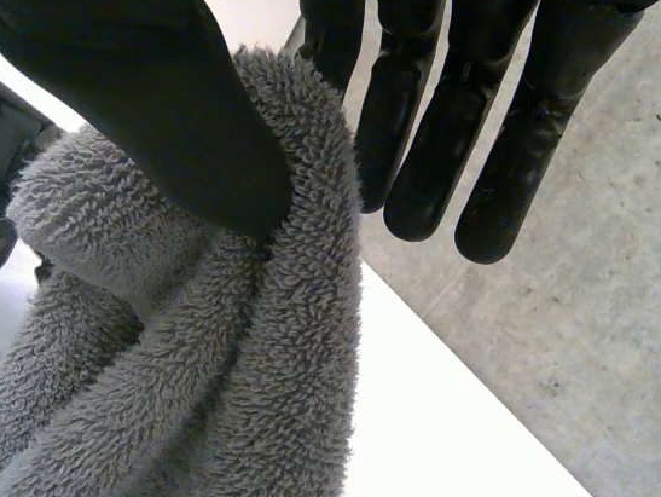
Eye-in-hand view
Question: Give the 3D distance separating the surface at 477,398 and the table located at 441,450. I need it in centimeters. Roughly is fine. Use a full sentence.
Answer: Going straight from the surface at 477,398 to the table located at 441,450 covers 15 cm.

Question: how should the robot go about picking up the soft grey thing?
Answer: pinch a raised fold of the fabric between the thumb and fingers, then lift slowly so it doesn't slip out.

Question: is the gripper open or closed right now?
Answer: it looks open, with the thumb held well apart from the other fingers.

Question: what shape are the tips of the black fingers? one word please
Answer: rounded

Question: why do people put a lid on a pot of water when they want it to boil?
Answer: the lid traps heat and steam so the water boils faster.

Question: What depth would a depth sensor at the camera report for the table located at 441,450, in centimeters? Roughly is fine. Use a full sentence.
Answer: Seen from the camera, the table located at 441,450 lies at a depth of 55 cm.

